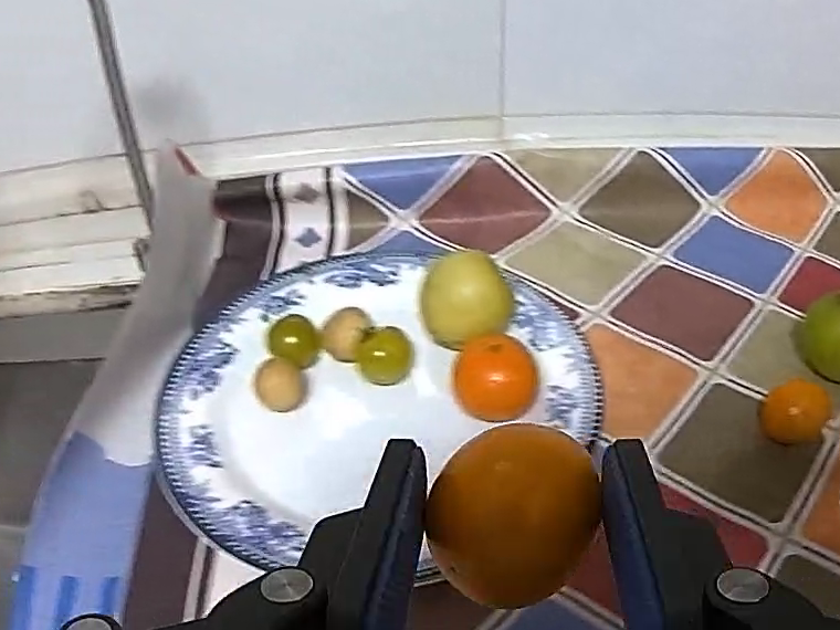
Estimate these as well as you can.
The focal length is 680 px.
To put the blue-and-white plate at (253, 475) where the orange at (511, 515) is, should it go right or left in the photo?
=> Right
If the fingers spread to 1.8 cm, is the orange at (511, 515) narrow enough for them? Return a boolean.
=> False
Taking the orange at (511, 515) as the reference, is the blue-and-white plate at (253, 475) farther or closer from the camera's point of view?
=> Farther
